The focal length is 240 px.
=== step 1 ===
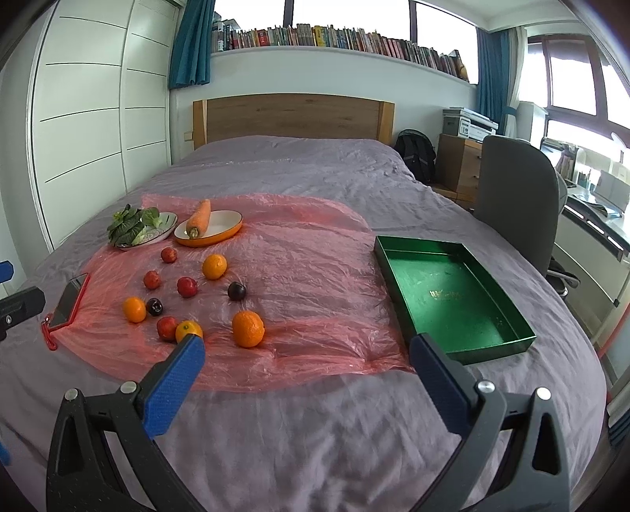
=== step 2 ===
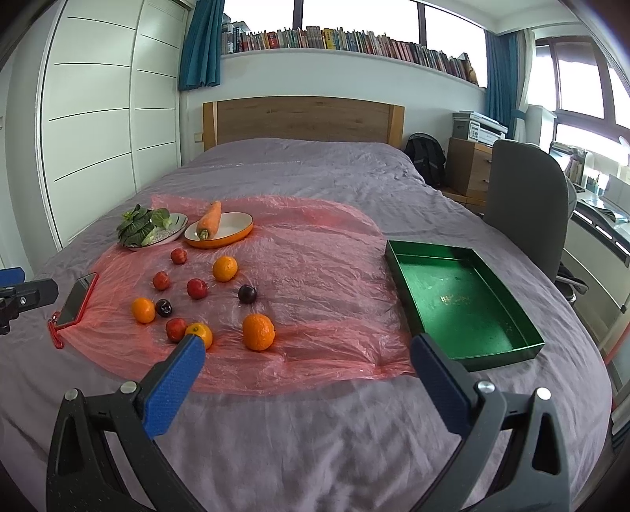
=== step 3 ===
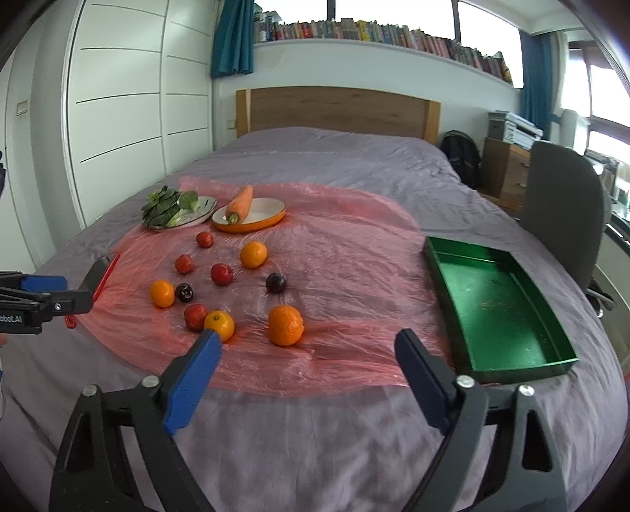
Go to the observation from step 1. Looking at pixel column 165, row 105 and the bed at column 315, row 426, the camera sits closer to the bed at column 315, row 426.
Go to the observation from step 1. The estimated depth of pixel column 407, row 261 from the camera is forty-six centimetres.
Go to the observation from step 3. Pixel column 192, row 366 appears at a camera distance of eight centimetres.
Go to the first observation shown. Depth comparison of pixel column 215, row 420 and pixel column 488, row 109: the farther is pixel column 488, row 109.
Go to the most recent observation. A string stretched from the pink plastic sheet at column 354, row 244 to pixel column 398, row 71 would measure one hundred seventy-three centimetres.
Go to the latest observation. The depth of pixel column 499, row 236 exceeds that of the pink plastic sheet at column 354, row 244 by nine centimetres.
